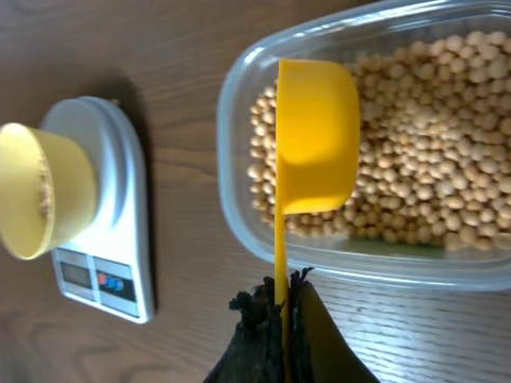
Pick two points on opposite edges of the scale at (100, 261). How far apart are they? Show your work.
Physical size ≈ 21.9 cm
Edge pixels: (89, 97), (106, 311)
Size in pixels = √((106 - 89)² + (311 - 97)²) = 215 px
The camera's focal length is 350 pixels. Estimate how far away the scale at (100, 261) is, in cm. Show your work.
Depth = focal length × physical size / size in pixels = 350 × 21.9 / 215 = 35.7 cm
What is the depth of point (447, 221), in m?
0.152
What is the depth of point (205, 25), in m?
0.284
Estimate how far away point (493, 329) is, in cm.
19.1
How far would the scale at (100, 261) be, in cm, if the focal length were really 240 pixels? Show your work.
Depth = focal length × physical size / size in pixels = 240 × 21.9 / 215 = 24.4 cm
